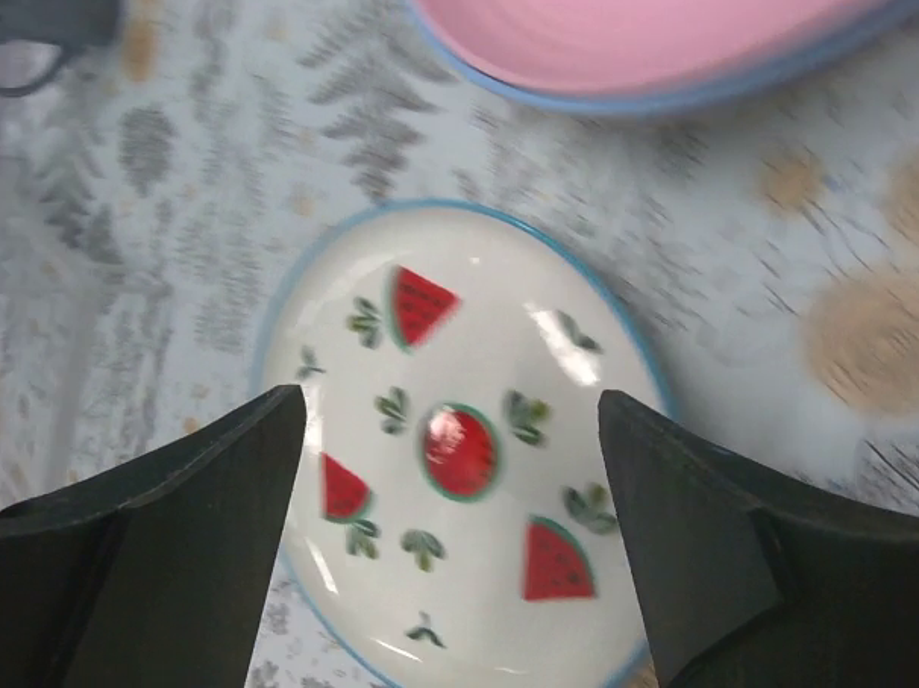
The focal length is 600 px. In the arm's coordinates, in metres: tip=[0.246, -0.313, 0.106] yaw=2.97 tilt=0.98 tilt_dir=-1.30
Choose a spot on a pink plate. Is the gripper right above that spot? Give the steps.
Pink plate: pixel (563, 28)
Where the gripper would land: (564, 375)
Gap right in the picture ≈ 0.013 m
Gap up in the picture ≈ 0.105 m
Picture right, in the arm's axes = (cos(yaw), sin(yaw)) = (cos(2.97), sin(2.97)) = (-0.985, 0.171)
Picture up, in the arm's axes = (-sin(yaw), cos(yaw)) = (-0.171, -0.985)
Move = gap right × picture right + gap up × picture up = 0.013 × (-0.985, 0.171) + 0.105 × (-0.171, -0.985) = (-0.031, -0.101) m
New position = tip + move = (0.246, -0.313) + (-0.031, -0.101) = (0.215, -0.414) m
Length of the move = √((-0.031)² + (-0.101)²) = 0.106 m
Lined up (within 0.02 m)? 0.106 ≥ 0.02, so no
